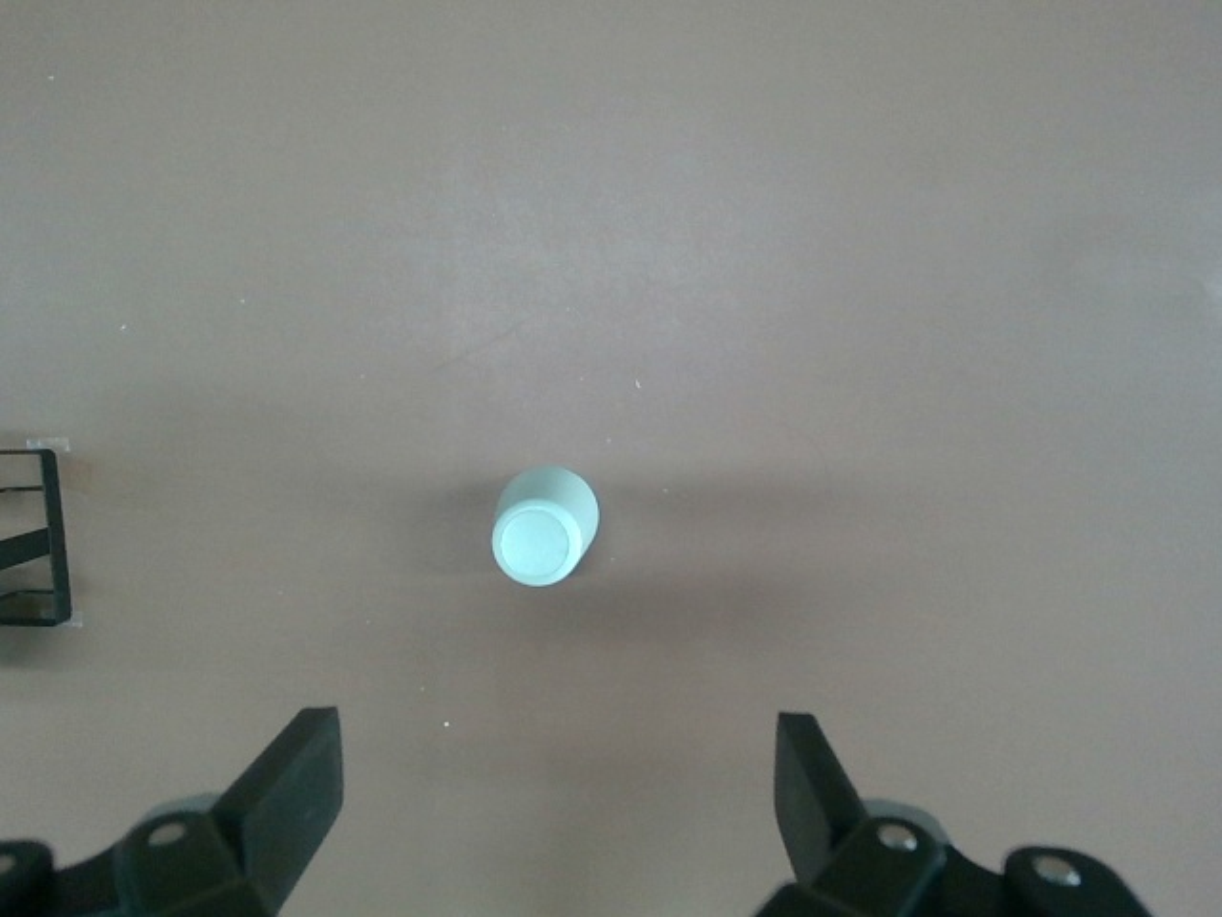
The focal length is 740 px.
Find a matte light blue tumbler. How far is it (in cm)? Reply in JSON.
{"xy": [545, 526], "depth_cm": 45.7}
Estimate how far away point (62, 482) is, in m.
0.538
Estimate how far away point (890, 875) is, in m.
0.097
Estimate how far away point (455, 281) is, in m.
0.520
